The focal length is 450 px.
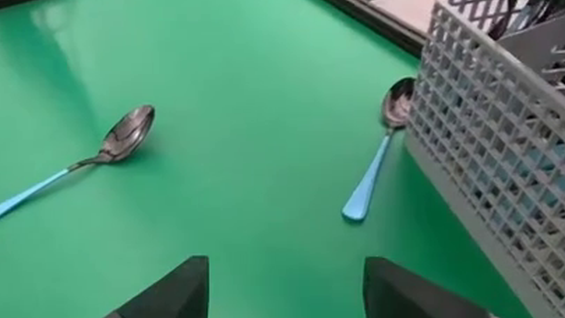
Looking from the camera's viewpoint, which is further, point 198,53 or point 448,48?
point 198,53

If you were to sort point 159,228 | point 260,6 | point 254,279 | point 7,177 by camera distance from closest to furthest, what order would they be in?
point 254,279 < point 159,228 < point 7,177 < point 260,6

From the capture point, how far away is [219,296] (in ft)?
0.98

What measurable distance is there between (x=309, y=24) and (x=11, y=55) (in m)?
0.36

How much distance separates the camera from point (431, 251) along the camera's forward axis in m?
0.33

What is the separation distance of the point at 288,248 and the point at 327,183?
7.4 centimetres

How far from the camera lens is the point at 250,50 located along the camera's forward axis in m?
0.53

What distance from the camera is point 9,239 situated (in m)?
0.33

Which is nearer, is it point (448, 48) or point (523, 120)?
point (523, 120)

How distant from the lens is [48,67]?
0.51 m

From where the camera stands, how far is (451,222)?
1.137 feet

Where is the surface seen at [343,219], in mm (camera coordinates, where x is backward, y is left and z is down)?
(-347, -46, 47)

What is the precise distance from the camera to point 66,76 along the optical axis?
1.618 feet

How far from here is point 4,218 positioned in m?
0.34

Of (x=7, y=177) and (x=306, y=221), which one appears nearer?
(x=306, y=221)

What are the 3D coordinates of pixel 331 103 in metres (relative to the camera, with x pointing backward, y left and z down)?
(-0.453, -0.046, -0.053)

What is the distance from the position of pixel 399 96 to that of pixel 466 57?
0.13 m

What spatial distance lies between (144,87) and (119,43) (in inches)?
4.08

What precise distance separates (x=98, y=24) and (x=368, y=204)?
0.43 metres

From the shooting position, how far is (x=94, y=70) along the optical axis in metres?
0.50

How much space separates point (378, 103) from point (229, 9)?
0.26 m

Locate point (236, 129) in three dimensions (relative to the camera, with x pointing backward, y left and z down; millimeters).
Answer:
(-427, 44, -28)

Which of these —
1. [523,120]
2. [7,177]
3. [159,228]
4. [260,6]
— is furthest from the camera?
[260,6]
